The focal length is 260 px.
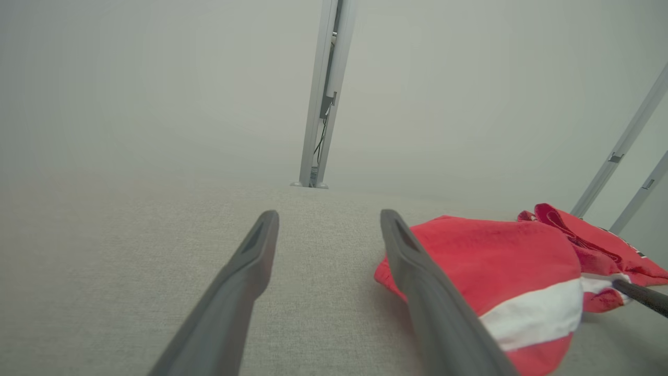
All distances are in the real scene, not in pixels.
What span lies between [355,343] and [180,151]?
0.683m

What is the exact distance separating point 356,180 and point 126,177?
57.6 cm

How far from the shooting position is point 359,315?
0.229 meters

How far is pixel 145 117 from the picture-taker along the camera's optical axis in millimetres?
624

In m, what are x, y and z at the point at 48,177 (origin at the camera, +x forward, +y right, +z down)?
(0.349, -0.414, -0.031)

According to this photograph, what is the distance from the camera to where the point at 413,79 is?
0.677 m

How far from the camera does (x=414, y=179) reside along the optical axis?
0.826 meters

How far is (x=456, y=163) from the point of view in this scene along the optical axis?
0.815 meters

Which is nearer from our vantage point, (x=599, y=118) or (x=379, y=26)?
(x=379, y=26)

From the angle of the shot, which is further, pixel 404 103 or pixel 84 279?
pixel 404 103

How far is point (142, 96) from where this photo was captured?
23.64 inches

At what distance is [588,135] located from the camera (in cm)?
81.4

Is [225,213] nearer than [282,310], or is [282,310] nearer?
[282,310]

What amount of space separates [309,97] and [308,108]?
0.089 feet

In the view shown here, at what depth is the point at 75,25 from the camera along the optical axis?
0.511m

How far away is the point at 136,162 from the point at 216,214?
52.9 centimetres

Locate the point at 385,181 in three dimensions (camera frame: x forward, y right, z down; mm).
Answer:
(819, 160, -56)

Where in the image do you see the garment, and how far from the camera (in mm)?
(496, 255), 250 mm
